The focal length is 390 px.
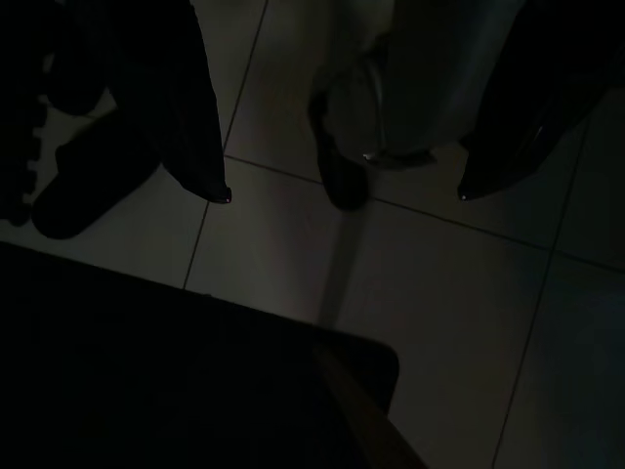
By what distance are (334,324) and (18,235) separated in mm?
532

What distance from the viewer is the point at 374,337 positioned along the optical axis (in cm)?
63.5

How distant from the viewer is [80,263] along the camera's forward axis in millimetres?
615

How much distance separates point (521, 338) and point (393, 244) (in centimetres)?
27.3

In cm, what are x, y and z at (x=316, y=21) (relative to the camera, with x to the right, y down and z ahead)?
(0.7, -34.5, 60.8)

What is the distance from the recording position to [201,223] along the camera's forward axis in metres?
0.625

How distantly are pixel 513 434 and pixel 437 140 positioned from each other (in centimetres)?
62.6

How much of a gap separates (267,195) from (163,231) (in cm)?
17.7

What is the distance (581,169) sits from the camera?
63.6 cm

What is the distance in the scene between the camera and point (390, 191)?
2.060ft

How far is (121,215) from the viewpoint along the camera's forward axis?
621mm

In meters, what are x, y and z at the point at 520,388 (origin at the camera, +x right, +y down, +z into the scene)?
(0.355, 0.254, 0.652)

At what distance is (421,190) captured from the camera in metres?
0.630

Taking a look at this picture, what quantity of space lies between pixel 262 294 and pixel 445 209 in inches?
13.01

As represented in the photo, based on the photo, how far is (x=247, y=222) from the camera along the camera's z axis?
0.625 m

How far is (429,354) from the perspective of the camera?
2.104ft

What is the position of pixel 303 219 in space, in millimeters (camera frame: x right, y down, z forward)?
(-15, -33, 626)

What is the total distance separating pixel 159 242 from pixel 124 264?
2.61 inches
